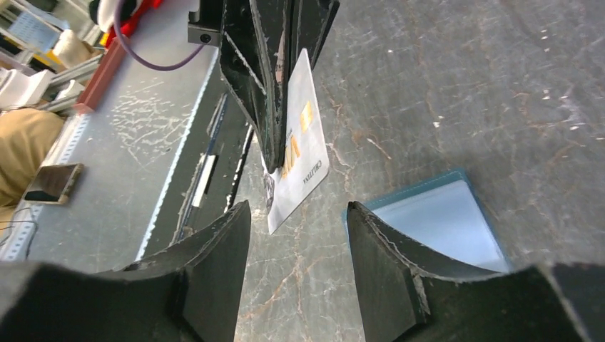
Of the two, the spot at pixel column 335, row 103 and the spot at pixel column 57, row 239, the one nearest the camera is the spot at pixel column 335, row 103.
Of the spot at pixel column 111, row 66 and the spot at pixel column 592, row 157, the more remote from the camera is the spot at pixel column 111, row 66.
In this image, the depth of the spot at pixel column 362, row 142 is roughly 0.297 m.
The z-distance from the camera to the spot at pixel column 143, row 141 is 0.494 m.
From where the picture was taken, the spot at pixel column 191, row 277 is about 0.070 m away.
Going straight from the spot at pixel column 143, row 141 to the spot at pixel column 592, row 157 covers 0.534 m.
